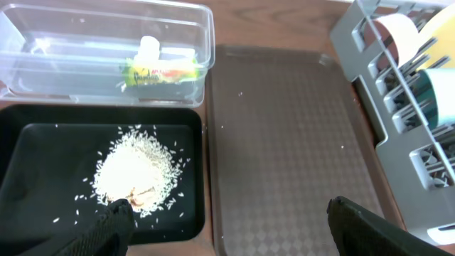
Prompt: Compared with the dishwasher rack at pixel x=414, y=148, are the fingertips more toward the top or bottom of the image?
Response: The fingertips are nearer the bottom of the image than the dishwasher rack at pixel x=414, y=148.

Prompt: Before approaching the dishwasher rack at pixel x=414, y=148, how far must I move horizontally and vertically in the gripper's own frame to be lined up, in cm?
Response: Shift 30.0 cm right and 11.9 cm down.

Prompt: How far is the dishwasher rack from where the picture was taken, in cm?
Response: I'd say 36.9 cm.

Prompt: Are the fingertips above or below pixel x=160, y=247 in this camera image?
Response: The fingertips appear above pixel x=160, y=247 in the camera image.

